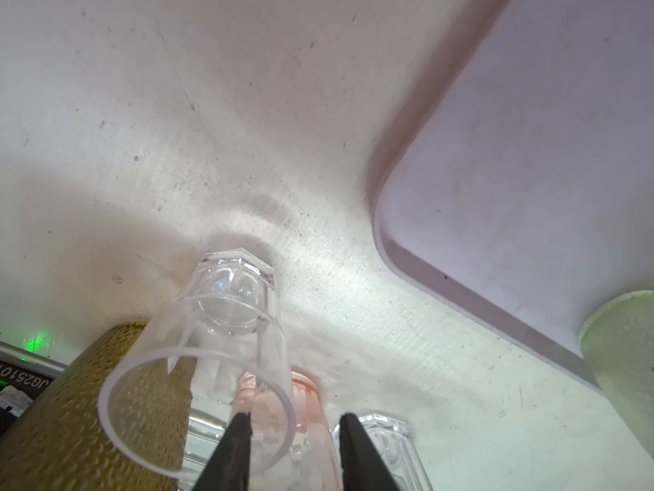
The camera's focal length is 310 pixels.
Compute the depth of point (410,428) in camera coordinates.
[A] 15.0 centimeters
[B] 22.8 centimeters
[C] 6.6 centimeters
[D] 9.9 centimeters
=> [B]
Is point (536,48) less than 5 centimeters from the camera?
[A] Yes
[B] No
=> [B]
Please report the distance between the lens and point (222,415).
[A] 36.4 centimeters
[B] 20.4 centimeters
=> [B]
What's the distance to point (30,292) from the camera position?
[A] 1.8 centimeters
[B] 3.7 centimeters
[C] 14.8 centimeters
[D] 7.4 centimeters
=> [C]
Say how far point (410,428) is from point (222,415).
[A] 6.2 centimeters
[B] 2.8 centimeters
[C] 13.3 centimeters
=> [C]
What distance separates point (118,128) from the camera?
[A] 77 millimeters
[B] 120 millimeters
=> [B]
